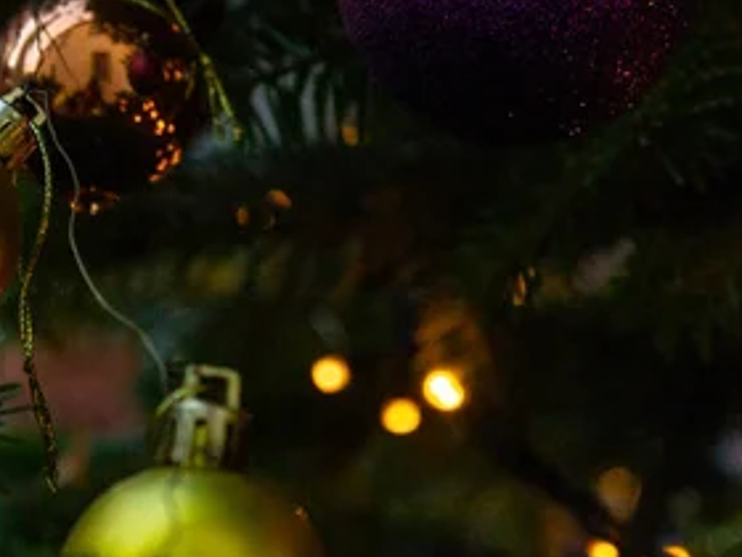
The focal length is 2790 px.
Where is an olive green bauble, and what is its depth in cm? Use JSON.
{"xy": [208, 547], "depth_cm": 63.0}
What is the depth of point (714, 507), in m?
1.046
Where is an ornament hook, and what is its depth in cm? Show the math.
Position in the image: (202, 420)
Edges: (194, 465), (215, 367)
Size in the image = √((215 - 194)² + (465 - 367)²) = 100 px
Actual size ≈ 2.4 cm
Distance = focal length × actual size / size in the image = 2790 × 2.4 / 100 = 67.0 cm
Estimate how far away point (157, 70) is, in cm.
73.6
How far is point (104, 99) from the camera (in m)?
0.726
